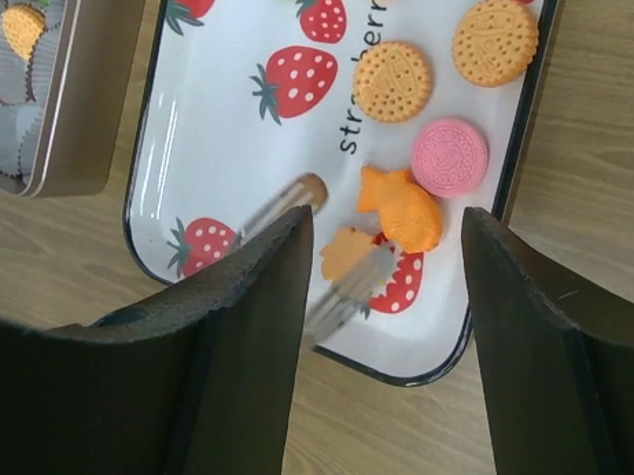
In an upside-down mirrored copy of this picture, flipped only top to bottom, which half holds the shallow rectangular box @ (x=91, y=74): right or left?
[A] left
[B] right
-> [A]
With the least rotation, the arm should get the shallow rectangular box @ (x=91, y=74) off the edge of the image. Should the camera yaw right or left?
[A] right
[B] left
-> [A]
